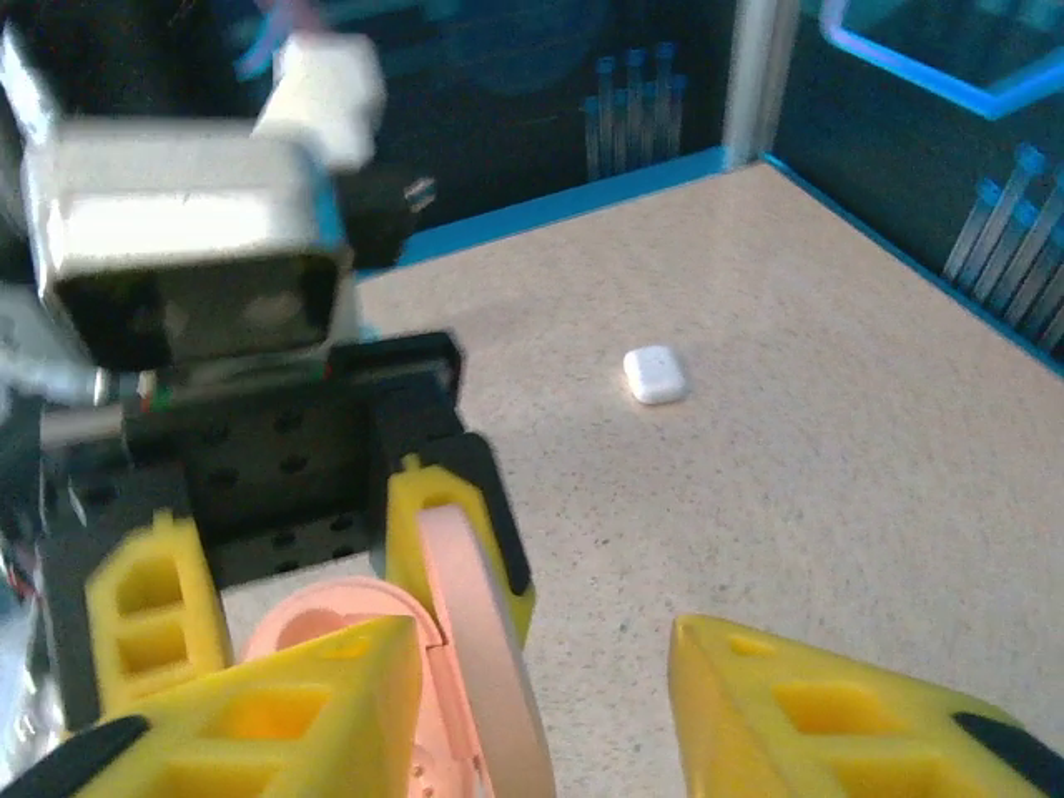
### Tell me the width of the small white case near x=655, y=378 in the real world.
0.045 m.

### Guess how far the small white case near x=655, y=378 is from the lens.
0.544 m.

